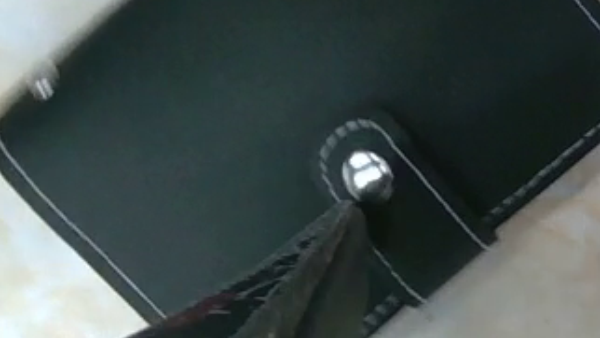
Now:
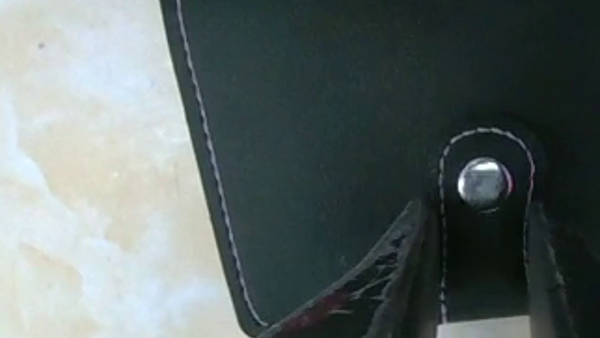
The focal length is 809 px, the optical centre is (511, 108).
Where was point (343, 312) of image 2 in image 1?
on the gripper
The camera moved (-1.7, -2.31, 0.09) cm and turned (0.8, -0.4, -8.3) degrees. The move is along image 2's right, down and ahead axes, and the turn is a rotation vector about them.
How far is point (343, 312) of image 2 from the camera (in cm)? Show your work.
In image 1: it moves with the camera, so can't triangulate
Depth: about 9.3 cm
